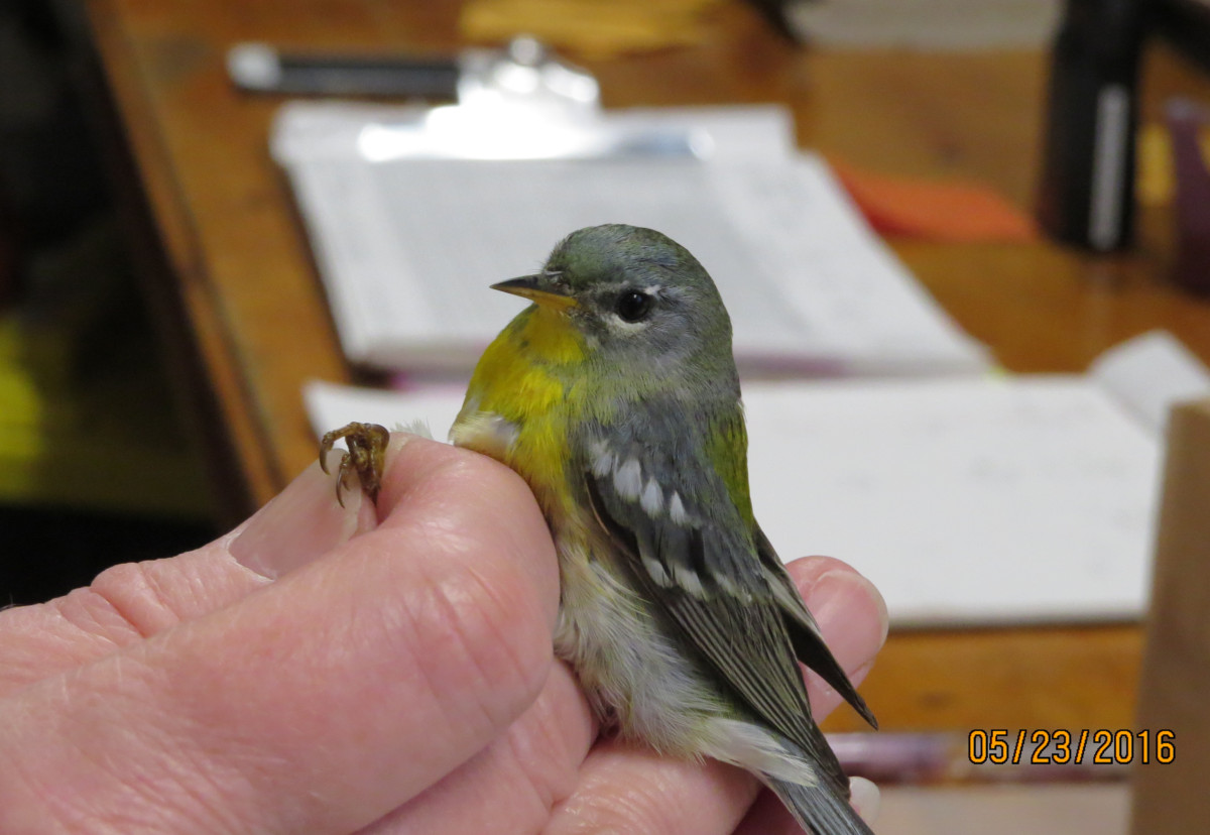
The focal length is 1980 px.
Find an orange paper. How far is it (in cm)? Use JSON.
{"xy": [933, 208], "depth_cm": 71.2}
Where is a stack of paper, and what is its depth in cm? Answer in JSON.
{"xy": [612, 167], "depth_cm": 70.8}
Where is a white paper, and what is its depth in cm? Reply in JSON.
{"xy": [930, 490], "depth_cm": 55.6}
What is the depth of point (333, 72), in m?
0.77
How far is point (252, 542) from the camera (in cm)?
40.7
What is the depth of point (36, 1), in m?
0.88
